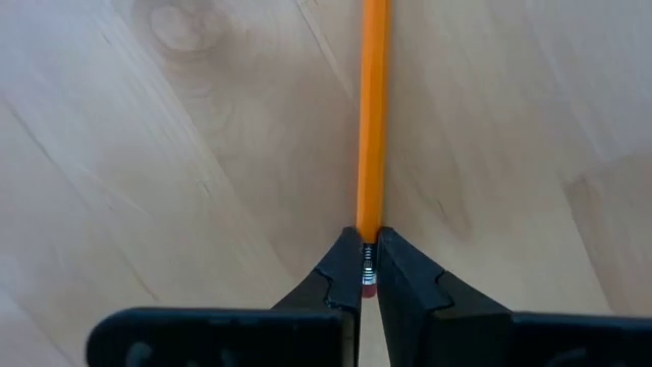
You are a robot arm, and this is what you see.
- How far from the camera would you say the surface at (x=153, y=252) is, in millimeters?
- 111 millimetres.
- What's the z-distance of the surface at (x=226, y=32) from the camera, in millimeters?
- 95 millimetres.
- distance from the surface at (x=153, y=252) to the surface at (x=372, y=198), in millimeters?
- 76 millimetres.
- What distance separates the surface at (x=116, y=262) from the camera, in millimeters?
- 112 millimetres.
